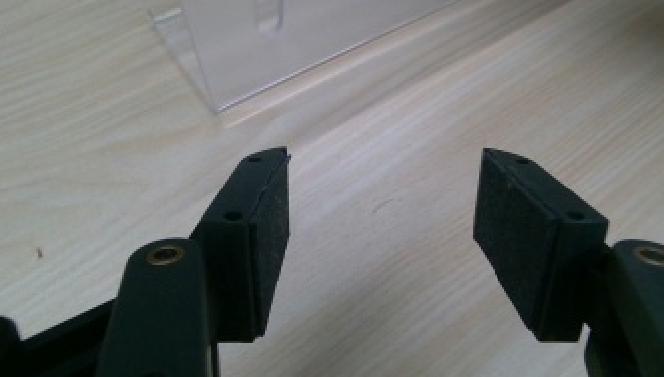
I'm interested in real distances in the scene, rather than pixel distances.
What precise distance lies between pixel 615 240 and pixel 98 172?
0.620 ft

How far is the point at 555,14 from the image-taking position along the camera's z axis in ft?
0.699

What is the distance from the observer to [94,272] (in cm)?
14.3

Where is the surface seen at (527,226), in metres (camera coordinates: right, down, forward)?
(0.031, 0.006, 0.067)

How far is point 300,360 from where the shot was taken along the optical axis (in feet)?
0.426

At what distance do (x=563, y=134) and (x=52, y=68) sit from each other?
8.50 inches

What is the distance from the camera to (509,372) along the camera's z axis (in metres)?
0.128

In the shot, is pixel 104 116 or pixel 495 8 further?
pixel 495 8

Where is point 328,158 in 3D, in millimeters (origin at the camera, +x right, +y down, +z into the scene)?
(-1, -12, 166)

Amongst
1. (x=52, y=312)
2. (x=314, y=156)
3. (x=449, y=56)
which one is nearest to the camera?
(x=52, y=312)

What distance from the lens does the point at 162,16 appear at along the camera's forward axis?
20.2 cm

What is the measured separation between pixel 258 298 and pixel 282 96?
0.400 ft

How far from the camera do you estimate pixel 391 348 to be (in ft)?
0.432

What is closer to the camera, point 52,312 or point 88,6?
point 52,312

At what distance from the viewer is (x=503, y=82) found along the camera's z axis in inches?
7.41

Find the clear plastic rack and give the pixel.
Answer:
(330, 14)

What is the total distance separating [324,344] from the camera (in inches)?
5.21

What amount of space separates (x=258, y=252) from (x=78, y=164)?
12.3 centimetres
